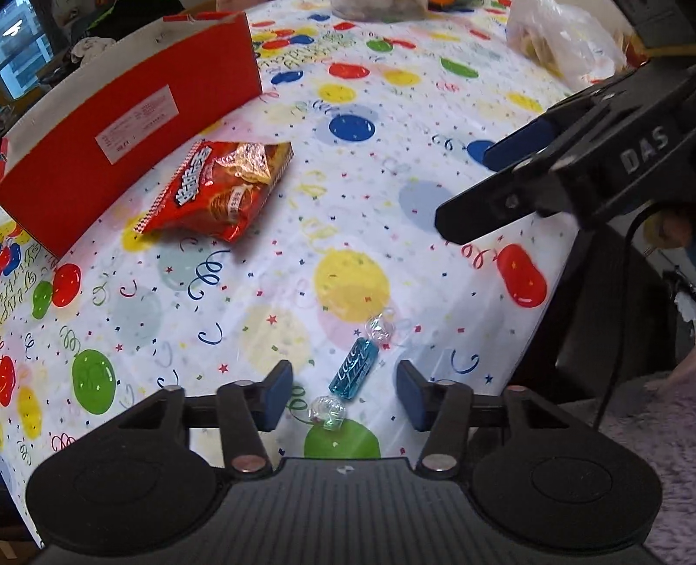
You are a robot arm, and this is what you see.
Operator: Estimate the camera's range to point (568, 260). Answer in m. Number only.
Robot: 0.202
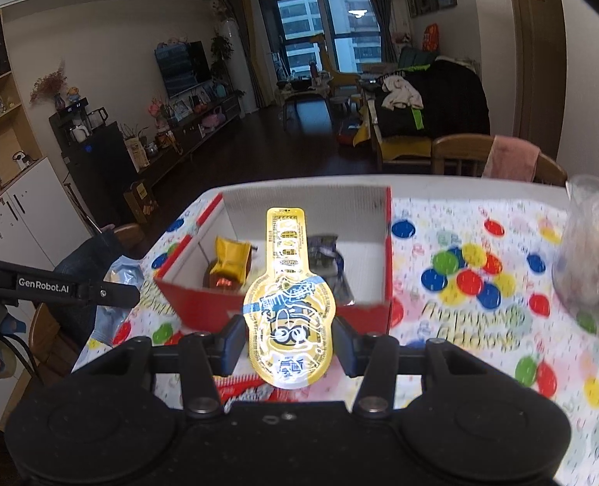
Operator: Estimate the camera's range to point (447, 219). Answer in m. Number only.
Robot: 0.488
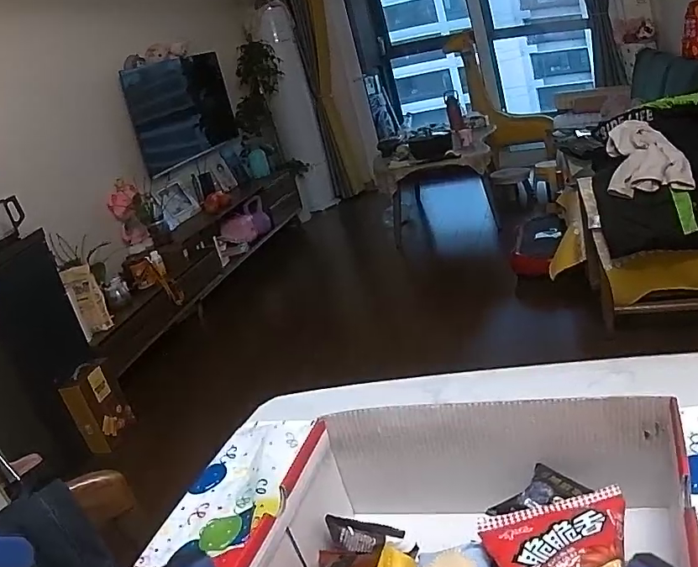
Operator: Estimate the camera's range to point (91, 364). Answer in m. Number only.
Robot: 2.408
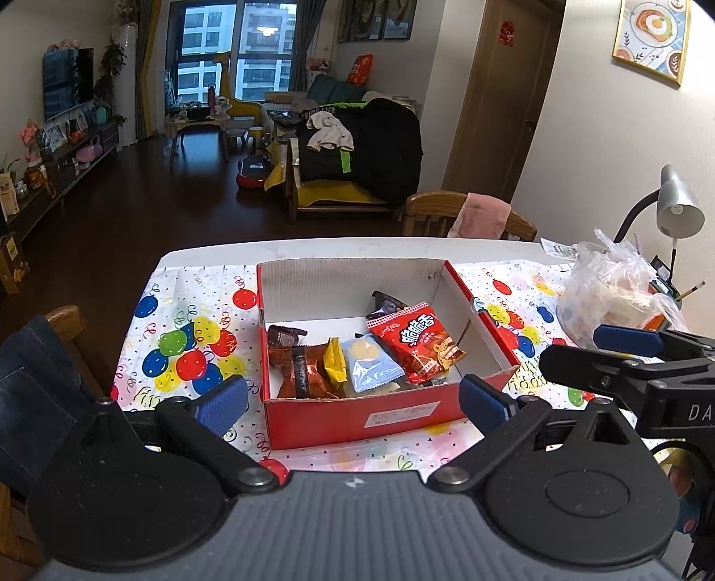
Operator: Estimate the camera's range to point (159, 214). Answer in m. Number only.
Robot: 2.111
